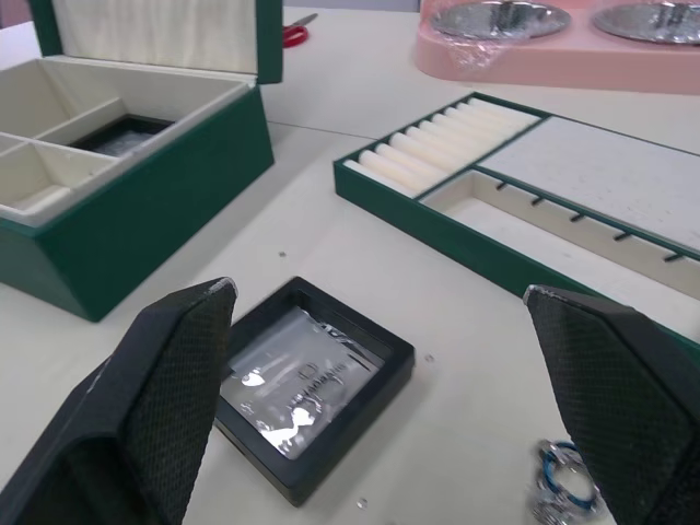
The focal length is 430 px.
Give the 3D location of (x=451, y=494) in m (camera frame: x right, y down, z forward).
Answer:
(0.035, 0.079, 0.145)

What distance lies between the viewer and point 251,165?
29.2 centimetres

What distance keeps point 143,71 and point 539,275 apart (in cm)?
31.3

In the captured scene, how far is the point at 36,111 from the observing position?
0.347 metres

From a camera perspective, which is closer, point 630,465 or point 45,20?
point 630,465

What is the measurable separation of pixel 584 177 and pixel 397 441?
0.191m

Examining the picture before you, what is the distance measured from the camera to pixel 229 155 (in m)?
0.269

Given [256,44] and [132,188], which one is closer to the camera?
[132,188]

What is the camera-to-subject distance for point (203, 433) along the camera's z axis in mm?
80

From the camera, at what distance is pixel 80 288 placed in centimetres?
20.0

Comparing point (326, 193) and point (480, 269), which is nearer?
point (480, 269)

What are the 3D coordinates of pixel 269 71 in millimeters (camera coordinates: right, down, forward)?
(-53, -129, 285)

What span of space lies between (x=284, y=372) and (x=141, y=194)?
0.121m

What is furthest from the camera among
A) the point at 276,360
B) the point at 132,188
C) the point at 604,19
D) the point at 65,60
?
the point at 604,19

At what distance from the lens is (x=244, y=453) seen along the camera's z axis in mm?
157

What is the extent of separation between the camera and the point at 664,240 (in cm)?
20.4

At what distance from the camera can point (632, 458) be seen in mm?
67

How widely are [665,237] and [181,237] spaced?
0.258 m

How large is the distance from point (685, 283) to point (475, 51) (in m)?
0.311

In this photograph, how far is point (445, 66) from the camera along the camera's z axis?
435mm

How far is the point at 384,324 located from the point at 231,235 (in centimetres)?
11.6

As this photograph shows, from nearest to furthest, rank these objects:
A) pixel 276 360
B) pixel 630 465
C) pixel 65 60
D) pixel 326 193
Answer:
1. pixel 630 465
2. pixel 276 360
3. pixel 326 193
4. pixel 65 60

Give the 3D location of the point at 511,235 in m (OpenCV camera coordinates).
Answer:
(0.091, -0.015, 0.235)
